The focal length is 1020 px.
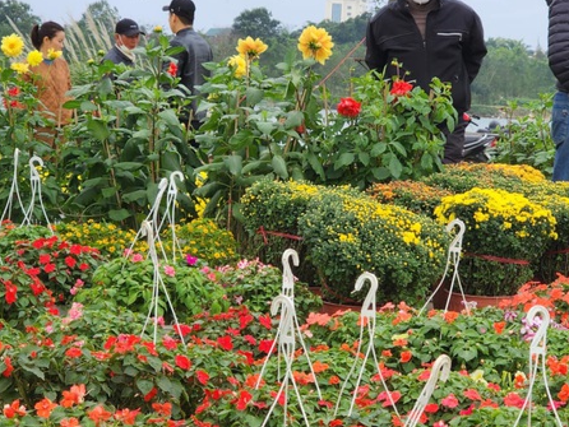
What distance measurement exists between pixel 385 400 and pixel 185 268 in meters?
1.45

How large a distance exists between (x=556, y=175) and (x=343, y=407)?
13.1ft

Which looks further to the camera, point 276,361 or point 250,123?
point 250,123

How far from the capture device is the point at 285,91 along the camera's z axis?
6.12m

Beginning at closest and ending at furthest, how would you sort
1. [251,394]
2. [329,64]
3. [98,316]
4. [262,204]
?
[251,394]
[98,316]
[262,204]
[329,64]

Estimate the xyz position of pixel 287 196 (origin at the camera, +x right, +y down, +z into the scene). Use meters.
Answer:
(0.02, -0.08, 5.16)

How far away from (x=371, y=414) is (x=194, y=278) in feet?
4.81

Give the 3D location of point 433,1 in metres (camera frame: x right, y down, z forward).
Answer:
(0.97, -1.38, 6.61)

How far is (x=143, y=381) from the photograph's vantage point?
3176mm

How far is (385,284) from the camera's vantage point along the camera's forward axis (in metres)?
4.83

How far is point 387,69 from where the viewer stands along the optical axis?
6.86 meters

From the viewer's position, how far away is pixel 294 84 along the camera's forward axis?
19.7 ft

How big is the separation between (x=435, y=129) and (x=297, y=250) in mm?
1546

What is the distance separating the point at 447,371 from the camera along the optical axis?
237cm

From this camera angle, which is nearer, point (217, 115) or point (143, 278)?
point (143, 278)

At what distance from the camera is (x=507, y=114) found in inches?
373

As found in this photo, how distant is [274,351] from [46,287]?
138 cm

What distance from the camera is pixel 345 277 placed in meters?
4.82

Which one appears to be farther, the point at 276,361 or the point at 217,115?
the point at 217,115

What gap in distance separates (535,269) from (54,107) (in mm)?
3644

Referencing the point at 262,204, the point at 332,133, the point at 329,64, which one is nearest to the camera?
the point at 262,204

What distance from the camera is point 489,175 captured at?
20.5 feet

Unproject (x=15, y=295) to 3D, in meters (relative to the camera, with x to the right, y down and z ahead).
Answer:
(-1.13, 0.34, 4.30)
